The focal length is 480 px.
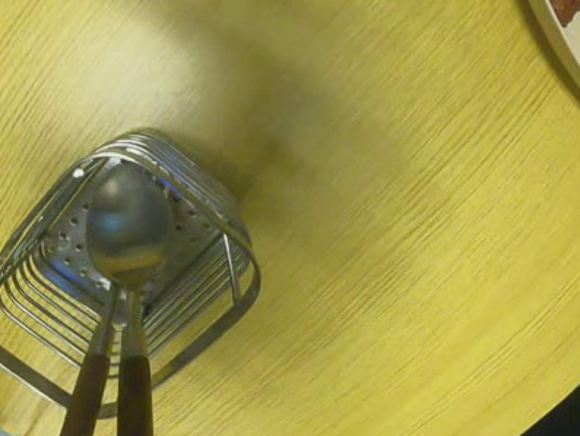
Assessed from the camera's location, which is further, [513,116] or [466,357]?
[466,357]

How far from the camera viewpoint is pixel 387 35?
221 mm

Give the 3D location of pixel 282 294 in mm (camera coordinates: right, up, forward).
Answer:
(-3, -46, 252)

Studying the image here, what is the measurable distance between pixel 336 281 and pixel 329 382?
0.247 feet

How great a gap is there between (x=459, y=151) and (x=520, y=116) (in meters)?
0.049

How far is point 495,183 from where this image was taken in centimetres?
24.9

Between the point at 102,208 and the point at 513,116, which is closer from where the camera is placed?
the point at 102,208

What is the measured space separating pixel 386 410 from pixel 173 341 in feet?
0.490

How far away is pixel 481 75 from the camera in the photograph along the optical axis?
23.1cm

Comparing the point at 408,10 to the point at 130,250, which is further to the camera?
the point at 408,10

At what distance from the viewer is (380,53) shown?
223 millimetres

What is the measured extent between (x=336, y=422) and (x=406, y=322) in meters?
0.089

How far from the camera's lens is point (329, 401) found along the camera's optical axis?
0.912 ft

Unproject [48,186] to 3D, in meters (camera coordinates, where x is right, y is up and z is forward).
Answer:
(-0.119, 0.022, 0.220)

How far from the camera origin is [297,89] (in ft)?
0.732

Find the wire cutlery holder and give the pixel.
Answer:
[187, 277]

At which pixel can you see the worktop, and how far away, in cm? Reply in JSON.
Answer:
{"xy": [363, 204], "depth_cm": 24.3}

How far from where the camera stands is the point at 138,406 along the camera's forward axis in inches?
5.27

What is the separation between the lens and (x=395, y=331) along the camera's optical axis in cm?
26.7
